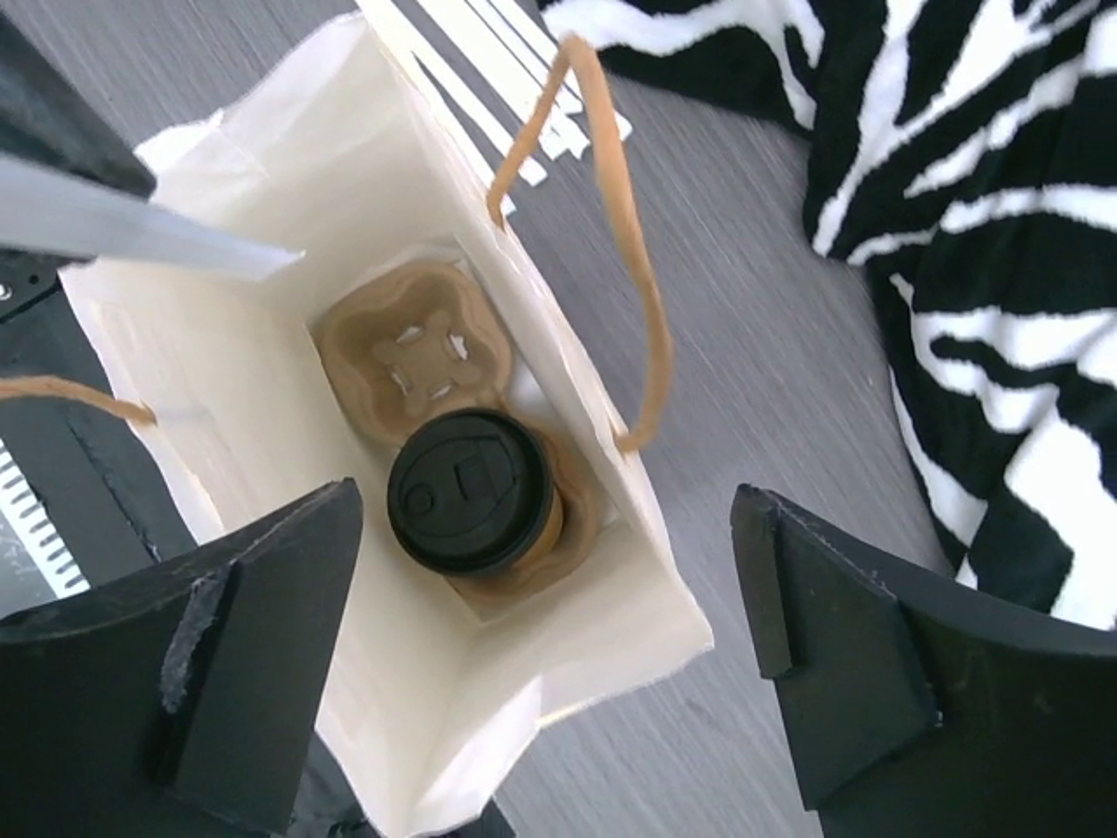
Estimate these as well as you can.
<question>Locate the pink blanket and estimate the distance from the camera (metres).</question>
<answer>No pink blanket visible</answer>
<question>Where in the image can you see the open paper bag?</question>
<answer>(576, 629)</answer>
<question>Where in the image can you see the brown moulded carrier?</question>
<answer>(419, 357)</answer>
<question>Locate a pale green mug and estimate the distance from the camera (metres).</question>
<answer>Not in frame</answer>
